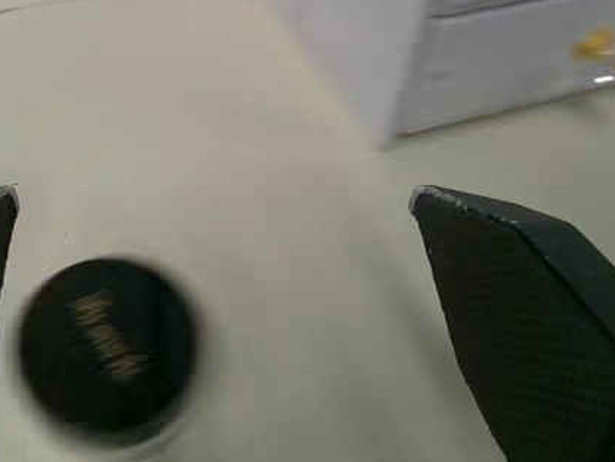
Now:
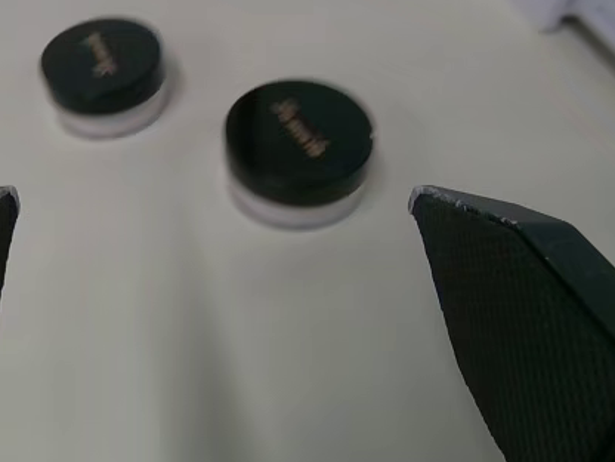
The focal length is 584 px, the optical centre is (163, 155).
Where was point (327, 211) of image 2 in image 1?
[146, 447]
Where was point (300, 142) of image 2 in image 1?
[106, 359]
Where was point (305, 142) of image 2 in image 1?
[113, 359]
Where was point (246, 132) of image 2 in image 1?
[39, 346]
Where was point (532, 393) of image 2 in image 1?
on the gripper
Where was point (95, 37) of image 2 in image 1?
out of view
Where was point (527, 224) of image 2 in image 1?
on the gripper
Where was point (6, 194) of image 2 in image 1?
on the gripper
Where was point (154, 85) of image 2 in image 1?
out of view
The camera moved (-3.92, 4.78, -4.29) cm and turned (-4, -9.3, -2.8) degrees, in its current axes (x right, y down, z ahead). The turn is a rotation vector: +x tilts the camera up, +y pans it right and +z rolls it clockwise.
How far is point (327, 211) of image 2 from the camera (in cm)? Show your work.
Same point in image 1: (146, 447)
Lens distortion: small
With the camera's turn undone = (146, 447) rotated by (4, 9.3, 2.8) degrees = (227, 400)
Shift in y = 400 - 211 = 189 px
Pixels from centre = 400 - 155 = 245 px
Depth = (focal length × move down - pixels from centre × move ahead) / shift = (584 × 4.78 - 245 × (-4.29)) / 189 = (2791.52 - (-1051.05)) / 189 = 3842.57 / 189 = 20.3 cm
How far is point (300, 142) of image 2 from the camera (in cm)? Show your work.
Same point in image 1: (106, 359)
Lens distortion: small
With the camera's turn undone = (106, 359) rotated by (4, 9.3, 2.8) degrees = (193, 313)
Shift in y = 313 - 142 = 171 px
Pixels from centre = 313 - 155 = 158 px
Depth = (focal length × move down - pixels from centre × move ahead) / shift = (584 × 4.78 - 158 × (-4.29)) / 171 = (2791.52 - (-677.82)) / 171 = 3469.34 / 171 = 20.3 cm
